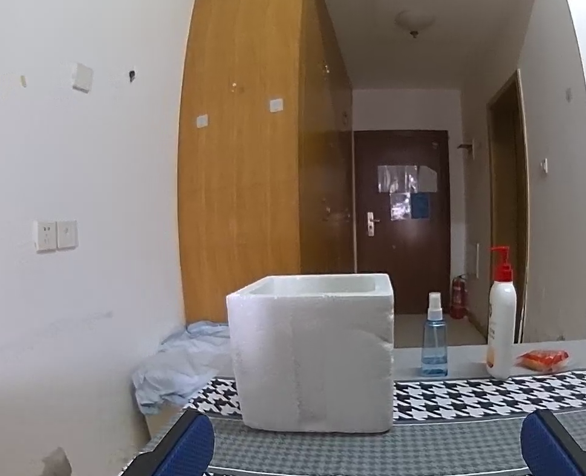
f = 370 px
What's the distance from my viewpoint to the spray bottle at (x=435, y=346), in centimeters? ~51.1 centimeters.
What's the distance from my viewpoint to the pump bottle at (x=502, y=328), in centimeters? ~45.8 centimeters.
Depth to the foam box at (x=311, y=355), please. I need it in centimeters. ~37.5 centimeters.
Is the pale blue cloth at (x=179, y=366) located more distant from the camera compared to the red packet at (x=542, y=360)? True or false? True.
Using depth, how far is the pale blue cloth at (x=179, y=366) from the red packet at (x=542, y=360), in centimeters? ~118.3 centimeters.
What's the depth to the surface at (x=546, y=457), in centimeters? ~7.0 centimeters.
